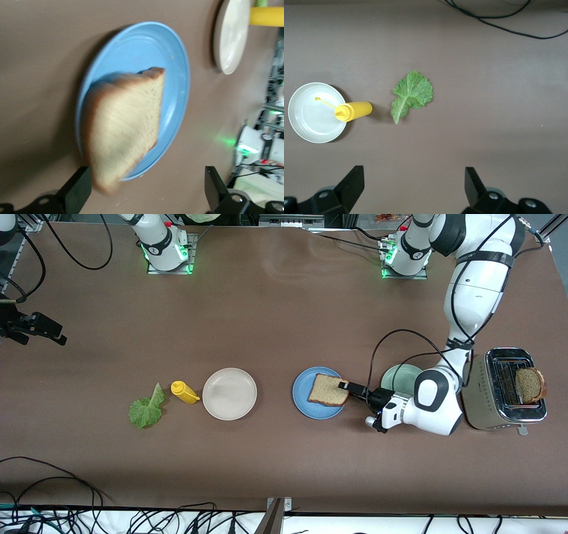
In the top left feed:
Along the gripper's pointing direction, the slice at column 124, row 124 lies ahead of the fingertips by 4cm.
The plate at column 149, row 44 lies at roughly 25cm from the camera.
The side offset from the fingertips to the slice at column 124, row 124 works out to 3cm left.
